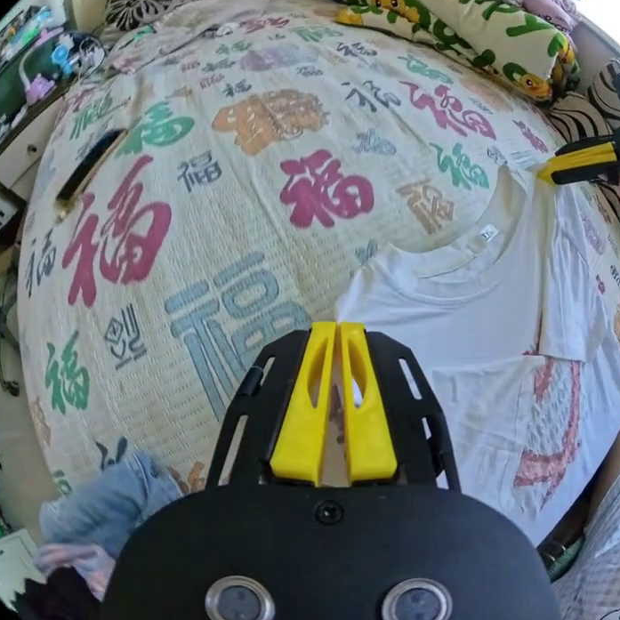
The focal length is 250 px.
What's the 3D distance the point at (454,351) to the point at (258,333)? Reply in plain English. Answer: It's about 19.5 cm.
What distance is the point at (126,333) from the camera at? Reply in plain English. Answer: 22.0 cm from the camera.
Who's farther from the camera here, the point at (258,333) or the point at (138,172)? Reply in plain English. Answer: Farther: the point at (138,172)
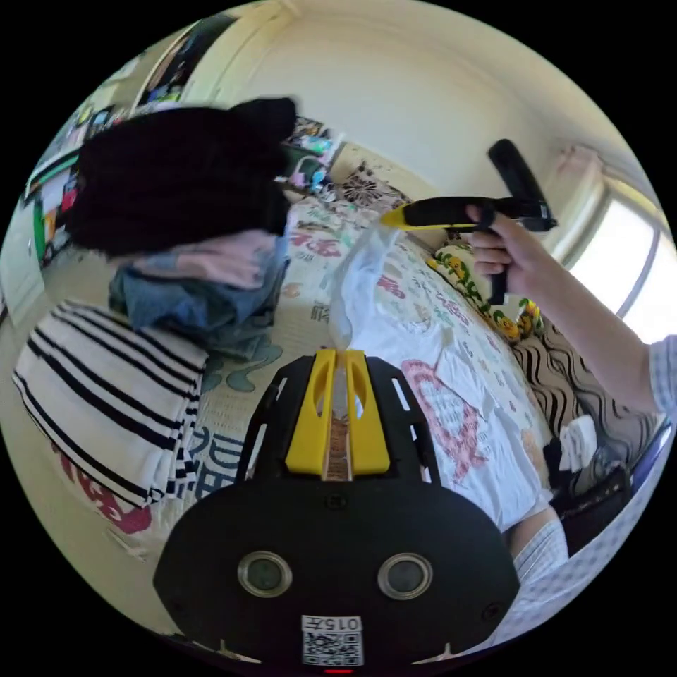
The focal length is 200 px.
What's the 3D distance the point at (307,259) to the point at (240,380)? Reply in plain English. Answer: It's about 36.1 cm.
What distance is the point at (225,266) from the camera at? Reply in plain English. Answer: 13.9 cm from the camera.
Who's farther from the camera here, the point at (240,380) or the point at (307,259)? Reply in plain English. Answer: Farther: the point at (307,259)
